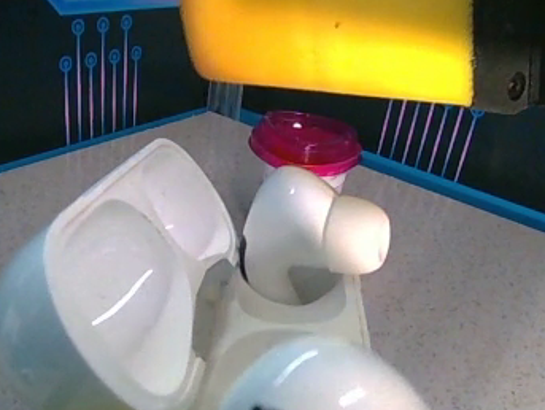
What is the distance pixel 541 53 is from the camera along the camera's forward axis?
0.426 ft

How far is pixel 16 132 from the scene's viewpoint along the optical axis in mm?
671

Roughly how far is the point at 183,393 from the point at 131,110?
2.553 feet

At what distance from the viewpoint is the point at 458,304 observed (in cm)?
51.9

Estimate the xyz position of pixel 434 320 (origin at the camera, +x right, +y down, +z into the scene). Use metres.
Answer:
(0.130, 0.093, 0.494)

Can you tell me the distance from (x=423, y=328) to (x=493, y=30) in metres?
0.39

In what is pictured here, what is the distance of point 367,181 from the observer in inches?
28.89

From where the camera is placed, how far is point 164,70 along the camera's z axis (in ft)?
2.73

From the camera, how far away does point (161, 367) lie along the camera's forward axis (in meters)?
0.06

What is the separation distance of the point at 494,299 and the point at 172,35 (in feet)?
1.74

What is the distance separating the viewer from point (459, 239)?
632 mm

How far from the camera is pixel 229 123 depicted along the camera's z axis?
85.2cm

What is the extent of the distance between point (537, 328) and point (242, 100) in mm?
572

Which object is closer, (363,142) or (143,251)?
(143,251)

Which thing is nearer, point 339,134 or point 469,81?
point 469,81

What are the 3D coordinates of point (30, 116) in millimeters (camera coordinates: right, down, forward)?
(-265, -97, 679)

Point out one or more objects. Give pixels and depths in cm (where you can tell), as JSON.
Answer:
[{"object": "open white charging case", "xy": [237, 367]}, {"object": "magenta cup", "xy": [305, 140], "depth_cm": 50.0}]

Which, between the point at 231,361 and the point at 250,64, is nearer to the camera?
the point at 231,361
